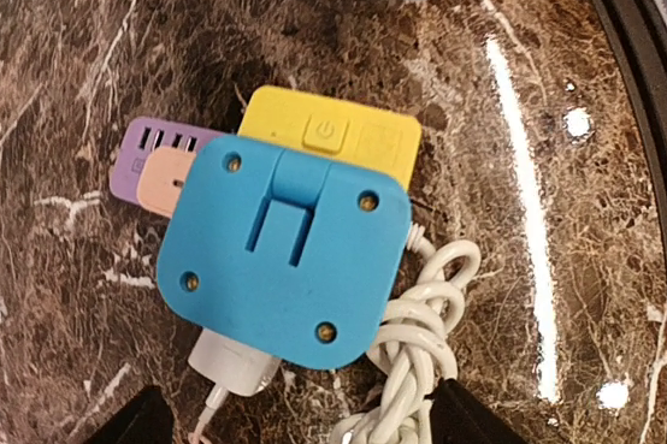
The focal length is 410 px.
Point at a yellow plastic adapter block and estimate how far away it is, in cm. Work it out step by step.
Pixel: (367, 137)
Edges: (249, 101), (415, 154)
Apparent size = √((415 − 249)² + (154 − 101)²) = 174 px
Real size ≈ 5.8 cm
Depth = focal length × real size / apparent size = 410 × 5.8 / 174 = 13.7 cm
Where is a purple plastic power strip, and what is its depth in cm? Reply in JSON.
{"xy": [146, 135], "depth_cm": 22.2}
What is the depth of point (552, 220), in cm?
18.6
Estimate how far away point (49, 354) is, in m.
0.241
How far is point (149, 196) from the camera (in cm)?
16.2
